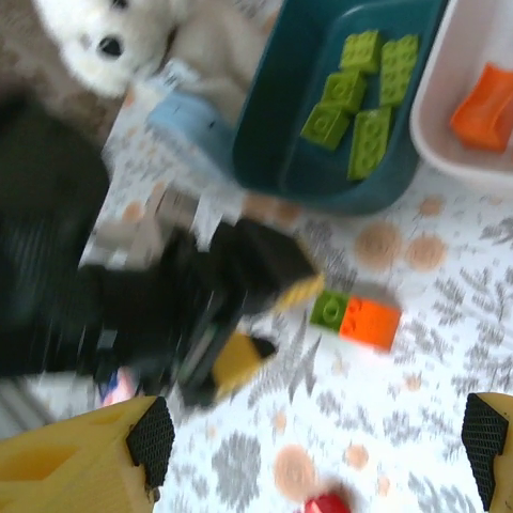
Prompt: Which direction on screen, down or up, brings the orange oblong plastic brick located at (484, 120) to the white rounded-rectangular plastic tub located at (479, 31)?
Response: up

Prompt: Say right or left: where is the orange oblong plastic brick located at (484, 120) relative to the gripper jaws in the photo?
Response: right

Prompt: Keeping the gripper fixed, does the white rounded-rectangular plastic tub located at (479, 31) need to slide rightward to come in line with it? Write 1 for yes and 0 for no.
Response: 0

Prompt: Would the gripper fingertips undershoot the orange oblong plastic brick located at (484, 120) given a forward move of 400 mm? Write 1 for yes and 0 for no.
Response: 0

